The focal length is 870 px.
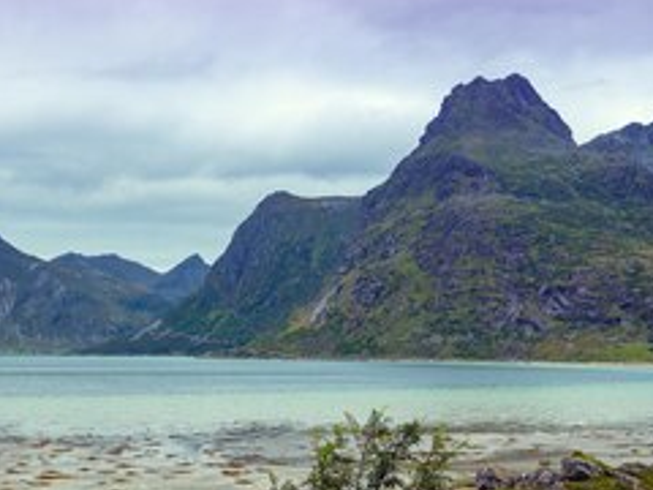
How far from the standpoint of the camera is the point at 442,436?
15.3 meters

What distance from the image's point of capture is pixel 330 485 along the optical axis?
14482 millimetres

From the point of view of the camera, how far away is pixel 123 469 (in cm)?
6155

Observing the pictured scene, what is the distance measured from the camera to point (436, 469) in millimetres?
14542
